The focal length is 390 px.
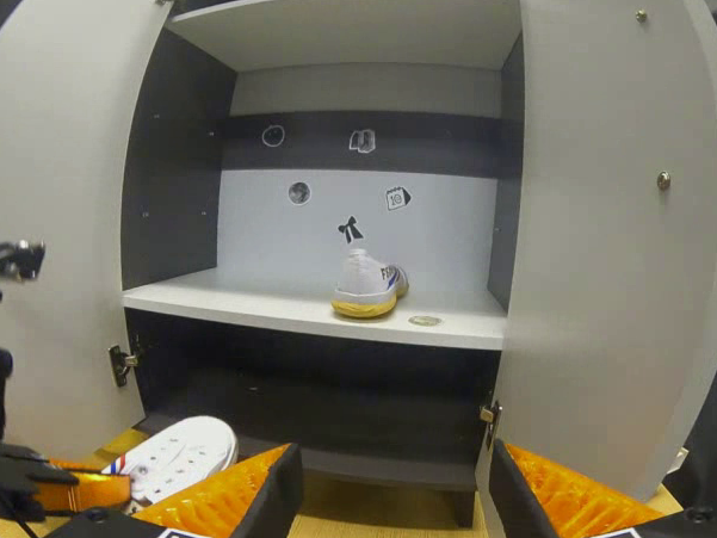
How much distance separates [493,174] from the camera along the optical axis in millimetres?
568

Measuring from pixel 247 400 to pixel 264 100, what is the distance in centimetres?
56.8

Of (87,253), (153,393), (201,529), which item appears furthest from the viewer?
(153,393)

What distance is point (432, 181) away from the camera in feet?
1.925

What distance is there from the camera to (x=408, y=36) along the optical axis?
459 millimetres

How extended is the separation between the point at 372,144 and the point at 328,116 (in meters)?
0.098

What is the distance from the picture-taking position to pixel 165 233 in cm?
50.8

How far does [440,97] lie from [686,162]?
54.5 cm

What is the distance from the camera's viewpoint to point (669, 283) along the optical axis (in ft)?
0.345

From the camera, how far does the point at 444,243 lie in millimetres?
599

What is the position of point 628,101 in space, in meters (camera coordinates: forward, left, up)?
(0.130, -0.123, 0.094)

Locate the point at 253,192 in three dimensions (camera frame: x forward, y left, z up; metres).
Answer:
(0.638, 0.185, 0.152)

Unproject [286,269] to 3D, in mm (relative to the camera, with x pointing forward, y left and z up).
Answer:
(648, 124, 1)

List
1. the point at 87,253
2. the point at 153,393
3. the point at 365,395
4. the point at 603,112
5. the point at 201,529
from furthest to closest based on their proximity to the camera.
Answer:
1. the point at 365,395
2. the point at 153,393
3. the point at 87,253
4. the point at 603,112
5. the point at 201,529

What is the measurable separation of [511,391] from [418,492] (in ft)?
0.996

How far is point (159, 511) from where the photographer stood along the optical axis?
7.9 cm

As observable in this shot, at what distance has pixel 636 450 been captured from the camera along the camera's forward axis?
0.339 ft

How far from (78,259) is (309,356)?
16.50 inches

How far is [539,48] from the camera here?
0.834 feet

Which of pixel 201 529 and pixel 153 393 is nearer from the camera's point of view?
pixel 201 529

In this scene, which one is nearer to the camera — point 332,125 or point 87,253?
point 87,253

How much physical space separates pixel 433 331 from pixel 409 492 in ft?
1.034

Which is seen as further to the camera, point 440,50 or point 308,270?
point 308,270
